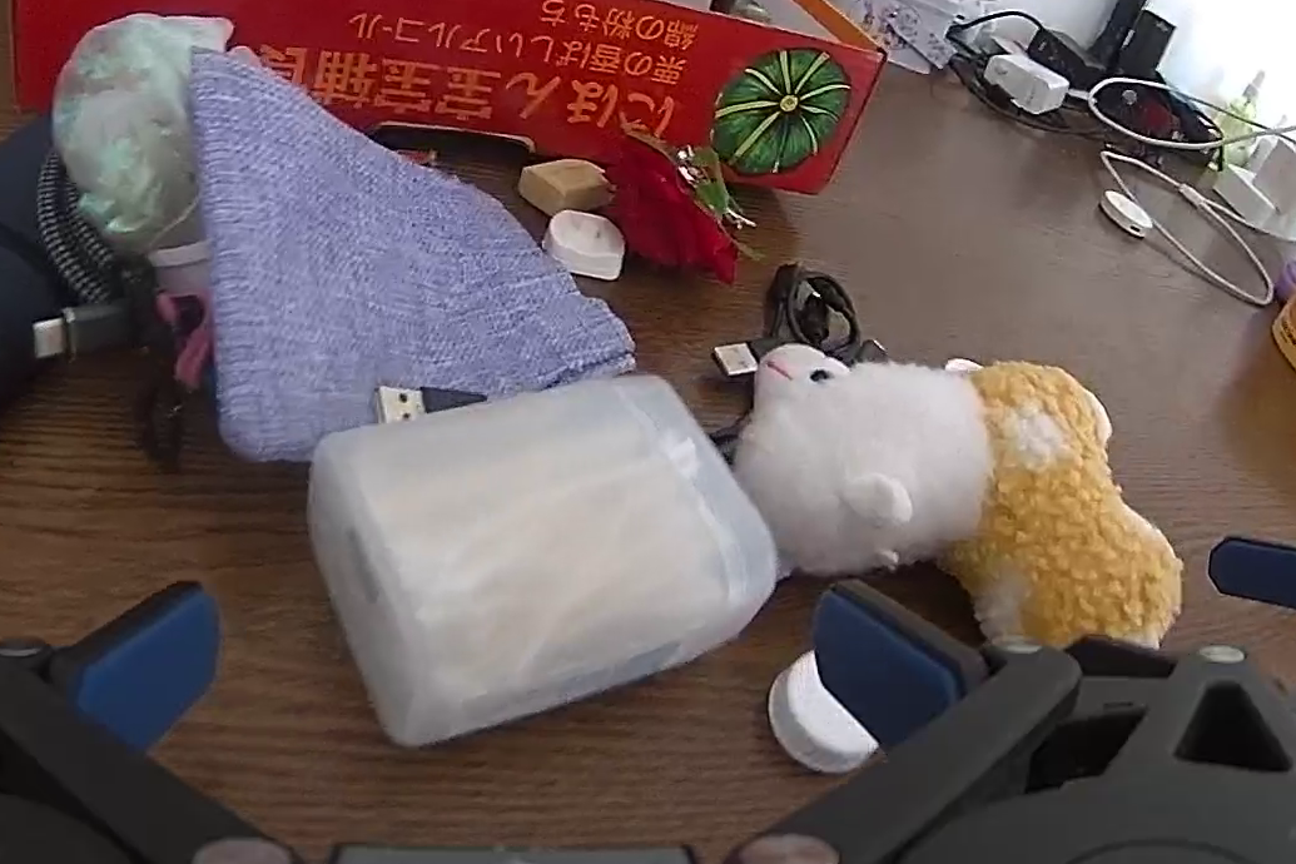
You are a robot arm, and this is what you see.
<question>Moving a pointer rightward across the image, is the red flower at [655, 208] reached after the plush?</question>
<answer>no</answer>
<question>Nudge the red flower at [655, 208] a little rightward in the picture: are the plush and the red flower at [655, 208] then further apart or closer together?</question>
<answer>closer together</answer>
<question>With y measured downward from the top of the image, whose center has the higher y number, the plush or the red flower at [655, 208]?</question>
<answer>the plush</answer>
